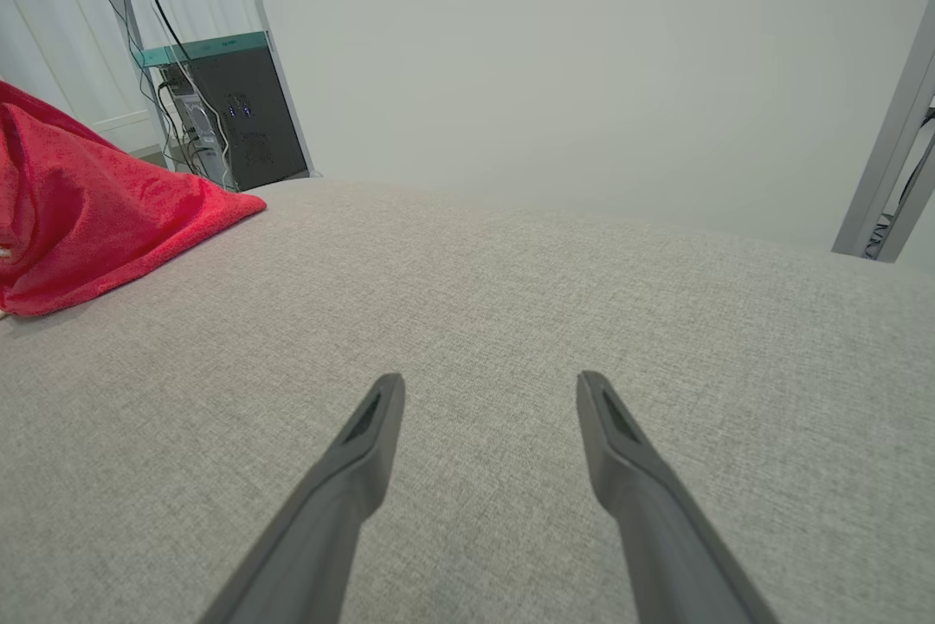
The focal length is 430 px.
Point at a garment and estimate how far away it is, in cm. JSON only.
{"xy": [89, 215], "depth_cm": 26.3}
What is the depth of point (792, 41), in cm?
40.7
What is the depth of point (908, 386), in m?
0.153
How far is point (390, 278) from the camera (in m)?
0.254
